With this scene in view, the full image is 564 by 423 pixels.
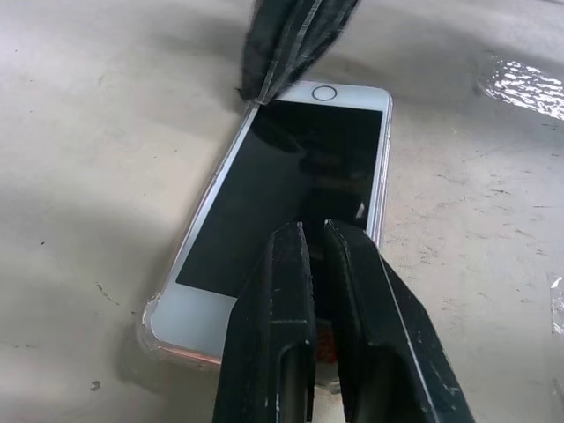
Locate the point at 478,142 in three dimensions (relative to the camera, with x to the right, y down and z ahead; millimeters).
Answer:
(87, -31, 153)

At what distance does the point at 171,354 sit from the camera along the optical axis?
88 millimetres

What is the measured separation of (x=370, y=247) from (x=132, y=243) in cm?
7.3

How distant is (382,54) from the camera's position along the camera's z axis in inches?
7.31

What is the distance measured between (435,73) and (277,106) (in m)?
0.092

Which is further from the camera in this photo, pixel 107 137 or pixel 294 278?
pixel 107 137

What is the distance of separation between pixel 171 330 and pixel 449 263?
90mm

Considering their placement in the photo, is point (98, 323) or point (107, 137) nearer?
point (98, 323)

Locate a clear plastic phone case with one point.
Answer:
(149, 338)

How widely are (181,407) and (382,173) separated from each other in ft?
0.338

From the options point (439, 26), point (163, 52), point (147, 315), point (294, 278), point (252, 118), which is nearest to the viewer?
point (294, 278)

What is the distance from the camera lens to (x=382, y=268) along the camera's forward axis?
0.073 metres

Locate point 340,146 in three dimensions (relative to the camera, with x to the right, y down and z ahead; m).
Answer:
(0.024, -0.027, 0.141)

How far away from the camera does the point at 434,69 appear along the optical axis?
0.182 metres

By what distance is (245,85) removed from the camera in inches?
5.61

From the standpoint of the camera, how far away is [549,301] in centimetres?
11.2

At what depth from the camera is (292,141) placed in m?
0.141

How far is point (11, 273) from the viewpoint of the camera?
0.100 meters
